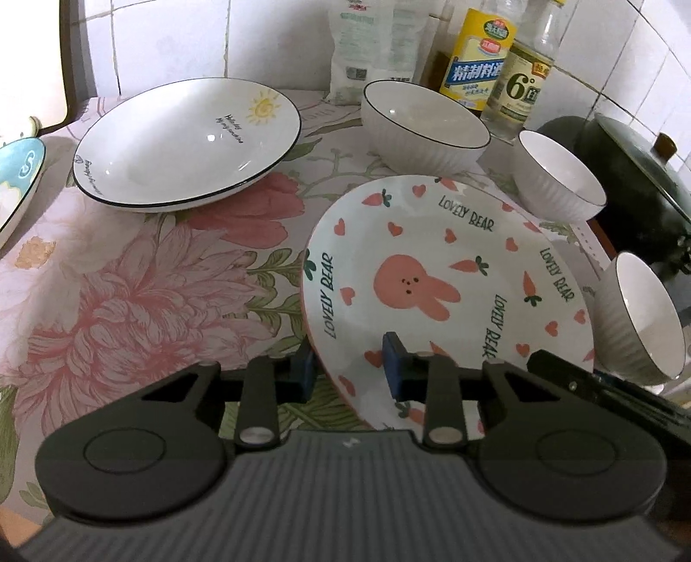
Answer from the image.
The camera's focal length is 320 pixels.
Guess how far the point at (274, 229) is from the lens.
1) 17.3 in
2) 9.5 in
2)
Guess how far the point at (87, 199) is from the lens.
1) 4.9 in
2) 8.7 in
2)
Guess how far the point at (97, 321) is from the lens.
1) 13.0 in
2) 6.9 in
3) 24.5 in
2)
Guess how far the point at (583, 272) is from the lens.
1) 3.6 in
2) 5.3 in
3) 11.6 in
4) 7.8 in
3)
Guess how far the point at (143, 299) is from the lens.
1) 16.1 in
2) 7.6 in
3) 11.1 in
2)
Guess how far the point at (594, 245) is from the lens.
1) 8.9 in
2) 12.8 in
2)
